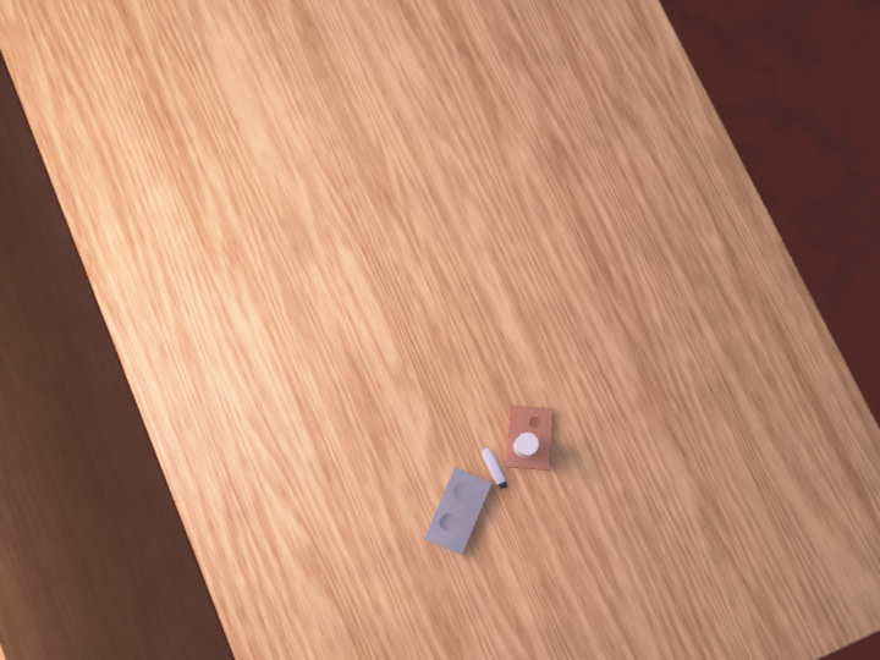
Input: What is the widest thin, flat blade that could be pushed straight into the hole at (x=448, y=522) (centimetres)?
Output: 2 centimeters
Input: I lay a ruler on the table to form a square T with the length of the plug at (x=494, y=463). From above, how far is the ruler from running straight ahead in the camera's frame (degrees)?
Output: 63 deg
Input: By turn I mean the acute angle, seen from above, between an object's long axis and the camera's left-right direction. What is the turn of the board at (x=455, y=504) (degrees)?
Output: 67 deg
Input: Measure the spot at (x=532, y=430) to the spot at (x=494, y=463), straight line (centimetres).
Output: 6 centimeters
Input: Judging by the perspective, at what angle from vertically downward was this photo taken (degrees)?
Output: 11 deg
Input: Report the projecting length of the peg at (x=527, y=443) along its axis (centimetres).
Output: 4 centimeters
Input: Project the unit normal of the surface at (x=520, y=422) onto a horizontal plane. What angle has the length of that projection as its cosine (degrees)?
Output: 90 deg
